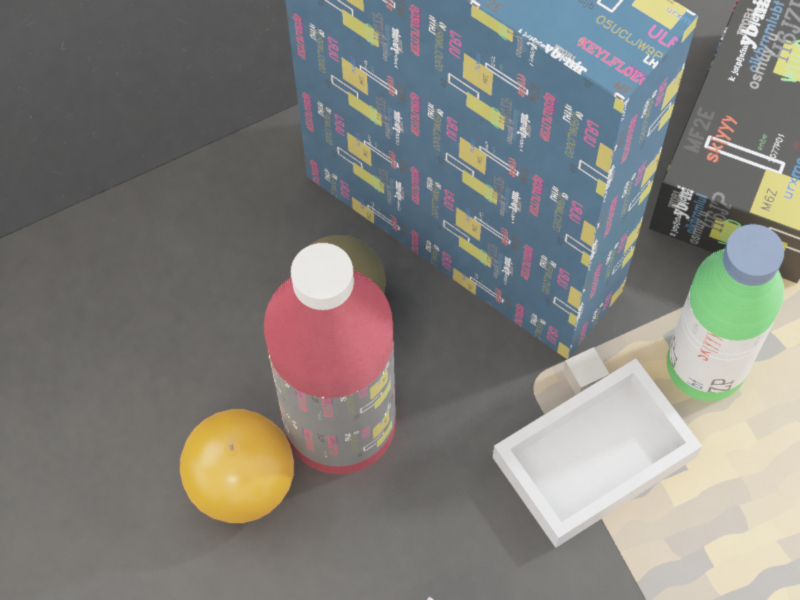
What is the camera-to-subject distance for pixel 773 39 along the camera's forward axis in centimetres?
103.2

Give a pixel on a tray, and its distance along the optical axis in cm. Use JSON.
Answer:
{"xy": [596, 452], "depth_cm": 98.6}

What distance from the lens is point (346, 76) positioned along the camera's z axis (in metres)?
0.910

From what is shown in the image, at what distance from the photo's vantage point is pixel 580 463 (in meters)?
0.983

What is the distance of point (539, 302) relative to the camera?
97.4cm

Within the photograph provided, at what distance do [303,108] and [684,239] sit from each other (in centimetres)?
25.6

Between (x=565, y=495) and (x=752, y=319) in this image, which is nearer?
(x=752, y=319)

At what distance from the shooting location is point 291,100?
4.569ft

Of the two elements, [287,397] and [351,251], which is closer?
[287,397]

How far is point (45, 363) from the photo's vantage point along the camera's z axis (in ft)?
3.334

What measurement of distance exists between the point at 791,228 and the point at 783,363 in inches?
3.45

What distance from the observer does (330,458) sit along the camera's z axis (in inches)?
37.78

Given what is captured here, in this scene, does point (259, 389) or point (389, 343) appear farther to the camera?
point (259, 389)

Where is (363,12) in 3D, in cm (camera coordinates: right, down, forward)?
(-1.9, -14.6, 83.8)

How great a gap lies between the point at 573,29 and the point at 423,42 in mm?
95

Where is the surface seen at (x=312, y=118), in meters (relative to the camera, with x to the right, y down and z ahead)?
(-0.052, -0.109, 0.987)

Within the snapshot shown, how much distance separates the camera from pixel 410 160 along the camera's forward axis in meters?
0.940

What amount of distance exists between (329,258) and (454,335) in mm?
228
